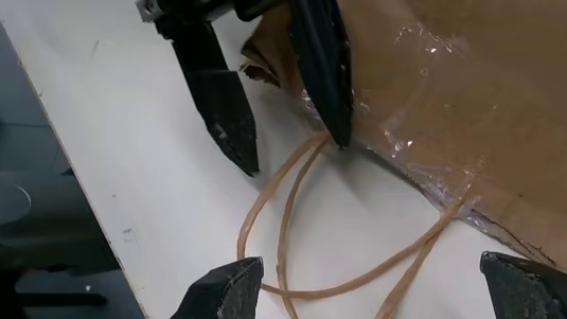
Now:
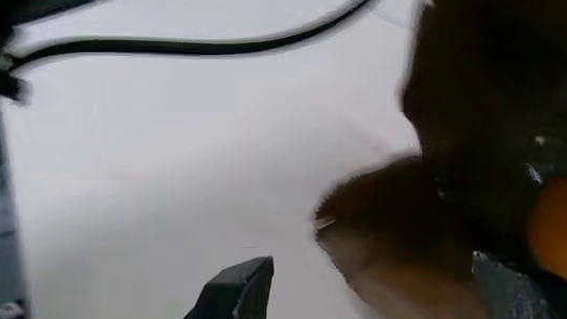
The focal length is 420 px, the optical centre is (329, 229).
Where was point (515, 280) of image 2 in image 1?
on the gripper
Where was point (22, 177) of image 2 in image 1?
out of view
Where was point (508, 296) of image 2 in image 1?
on the gripper
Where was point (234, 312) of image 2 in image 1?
on the gripper
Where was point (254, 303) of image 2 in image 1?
on the gripper
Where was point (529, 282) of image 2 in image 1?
on the gripper
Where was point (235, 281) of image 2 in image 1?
on the gripper
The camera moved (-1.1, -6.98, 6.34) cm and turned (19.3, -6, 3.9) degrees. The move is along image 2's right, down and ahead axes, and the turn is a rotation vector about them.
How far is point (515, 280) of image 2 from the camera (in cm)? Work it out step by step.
Same point in image 1: it moves with the camera, so can't triangulate
Depth ≈ 7.9 cm
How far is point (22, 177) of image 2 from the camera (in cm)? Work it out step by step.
Same point in image 1: out of view, so can't triangulate
Depth ≈ 33.3 cm
